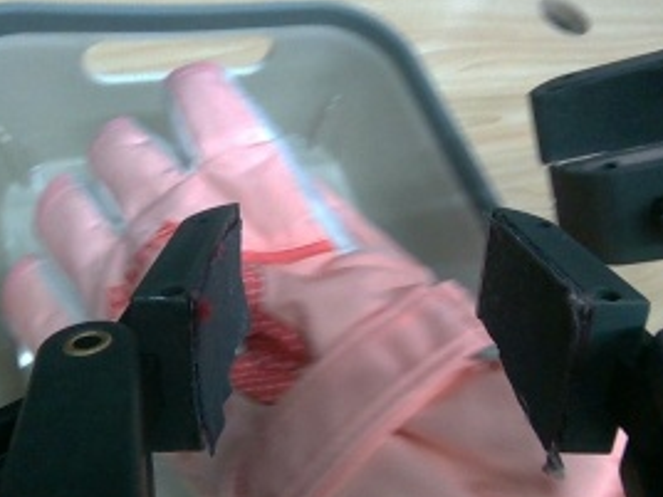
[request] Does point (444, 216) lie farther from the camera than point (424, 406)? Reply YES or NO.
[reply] YES.
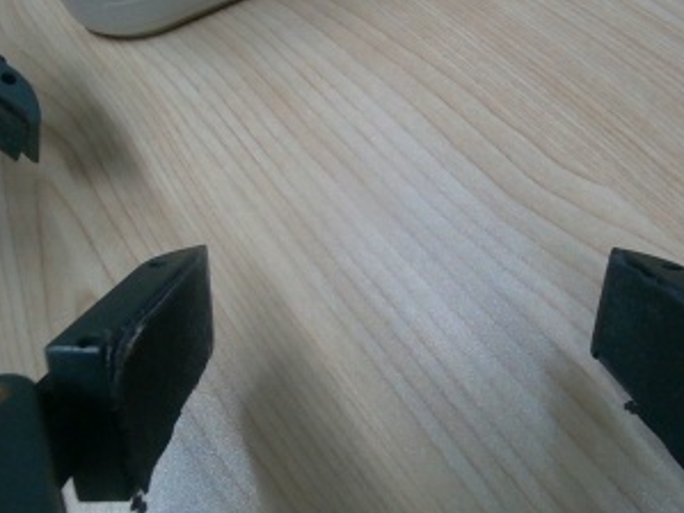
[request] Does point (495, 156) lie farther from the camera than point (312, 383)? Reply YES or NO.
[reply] YES.
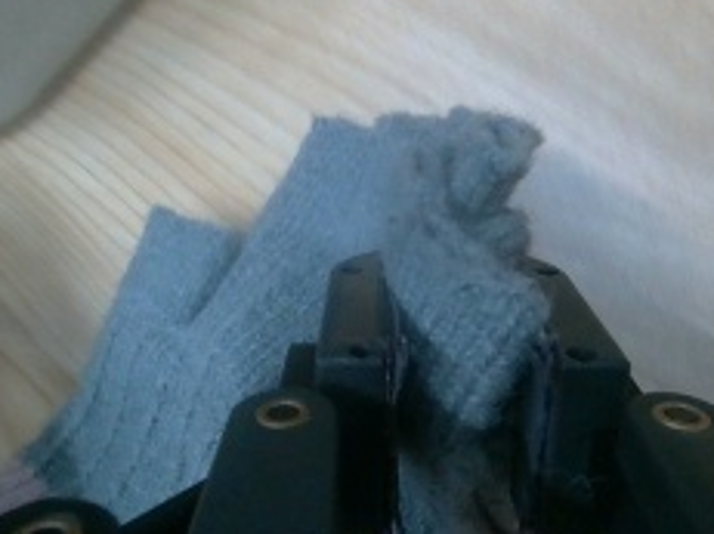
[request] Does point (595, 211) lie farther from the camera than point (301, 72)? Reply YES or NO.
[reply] NO.
